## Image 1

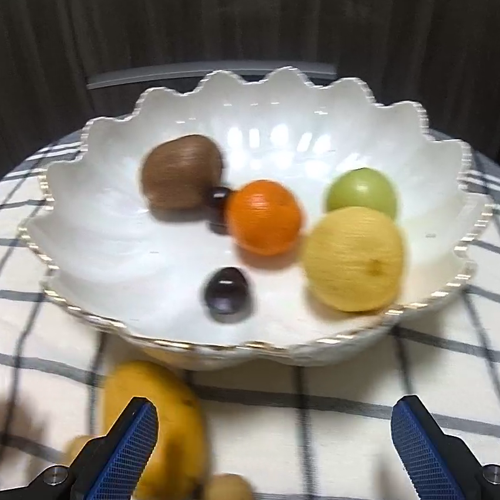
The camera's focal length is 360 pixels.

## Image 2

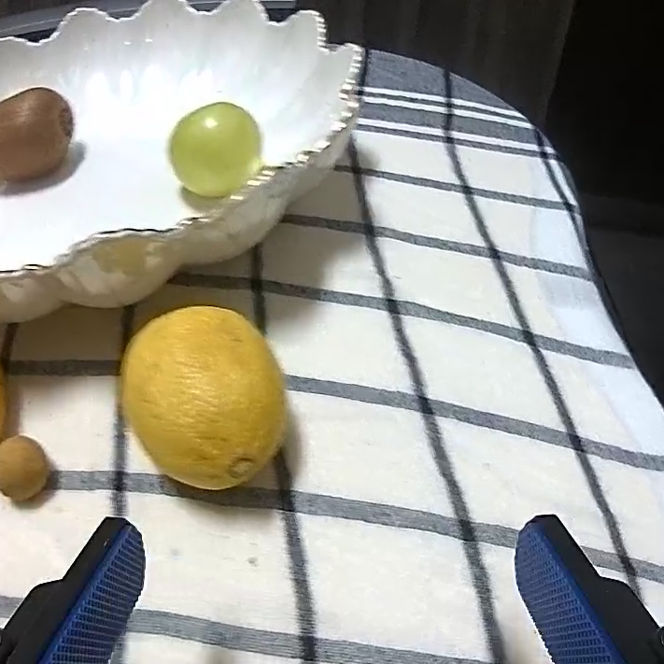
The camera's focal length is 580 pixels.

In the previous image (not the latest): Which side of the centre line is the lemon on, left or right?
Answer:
right
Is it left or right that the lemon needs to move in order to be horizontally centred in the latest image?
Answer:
right
